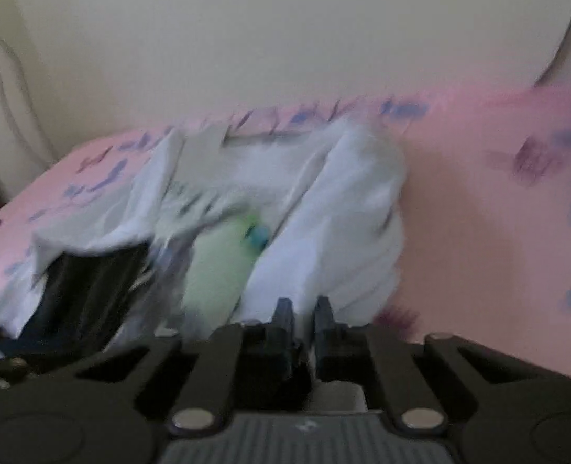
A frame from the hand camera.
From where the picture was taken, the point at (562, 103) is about 34.0 cm away.
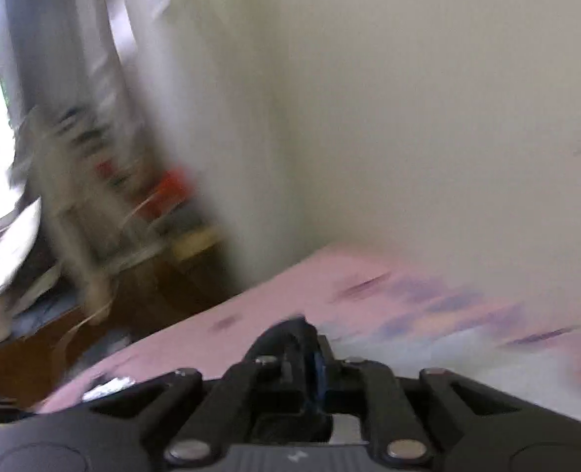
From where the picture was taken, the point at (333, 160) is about 53.7 cm away.
